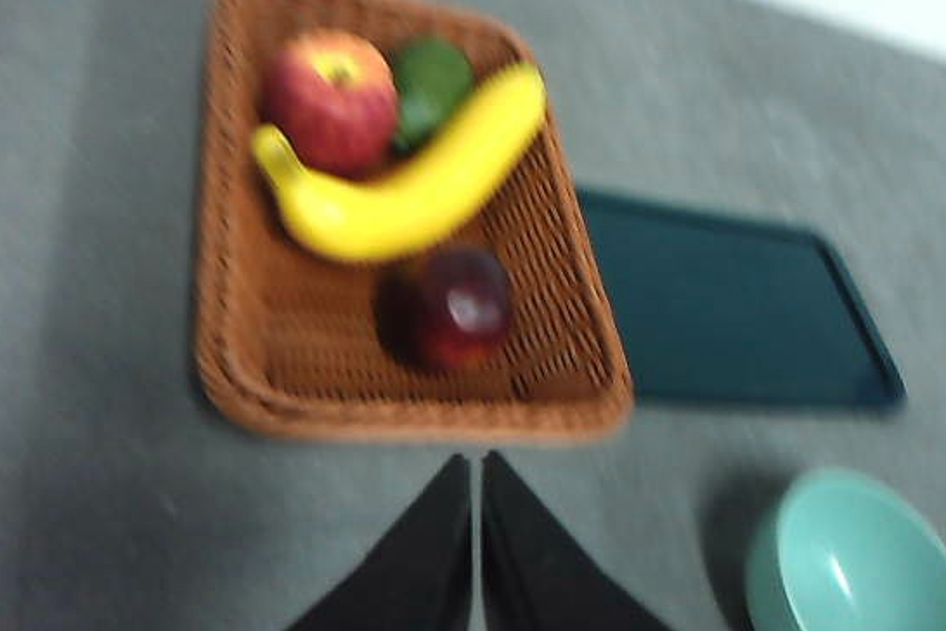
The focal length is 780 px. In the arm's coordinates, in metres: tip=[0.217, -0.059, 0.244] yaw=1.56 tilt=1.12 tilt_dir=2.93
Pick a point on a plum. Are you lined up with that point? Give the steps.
Plum: pixel (449, 307)
Spot straight below the gripper: below the image
Offset right in the image ≈ 0.046 m
Offset up in the image ≈ 0.169 m
Image right, in the arm's axes = (cos(yaw), sin(yaw)) = (cos(1.56), sin(1.56)) = (0.011, 1.000)
Image up, in the arm's axes = (-sin(yaw), cos(yaw)) = (-1.000, 0.011)
Move = offset right · image right + offset up · image up = 0.046 · (0.011, 1.000) + 0.169 · (-1.000, 0.011) = (-0.168, 0.048) m
New position = tip + move = (0.217, -0.059) + (-0.168, 0.048) = (0.049, -0.011) m
Distance to move = √((-0.168)² + 0.048²) = 0.175 m
Lined up (within 0.02 m)? 0.175 ≥ 0.02, so no
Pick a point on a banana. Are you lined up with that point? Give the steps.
Banana: pixel (414, 182)
Spot straight below the gripper: below the image
Offset right in the image ≈ 0.027 m
Offset up in the image ≈ 0.249 m
Image right, in the arm's axes = (cos(yaw), sin(yaw)) = (cos(1.56), sin(1.56)) = (0.011, 1.000)
Image up, in the arm's axes = (-sin(yaw), cos(yaw)) = (-1.000, 0.011)
Move = offset right · image right + offset up · image up = 0.027 · (0.011, 1.000) + 0.249 · (-1.000, 0.011) = (-0.249, 0.030) m
New position = tip + move = (0.217, -0.059) + (-0.249, 0.030) = (-0.032, -0.029) m
Distance to move = √((-0.249)² + 0.030²) = 0.251 m
Lined up (within 0.02 m)? 0.251 ≥ 0.02, so no
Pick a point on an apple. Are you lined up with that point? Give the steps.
Apple: pixel (333, 101)
Spot straight below the gripper: below the image
Offset right in the image ≈ -0.023 m
Offset up in the image ≈ 0.262 m
Image right, in the arm's axes = (cos(yaw), sin(yaw)) = (cos(1.56), sin(1.56)) = (0.011, 1.000)
Image up, in the arm's axes = (-sin(yaw), cos(yaw)) = (-1.000, 0.011)
Move = offset right · image right + offset up · image up = -0.023 · (0.011, 1.000) + 0.262 · (-1.000, 0.011) = (-0.262, -0.020) m
New position = tip + move = (0.217, -0.059) + (-0.262, -0.020) = (-0.045, -0.079) m
Distance to move = √((-0.262)² + (-0.020)²) = 0.263 m
Lined up (within 0.02 m)? 0.263 ≥ 0.02, so no
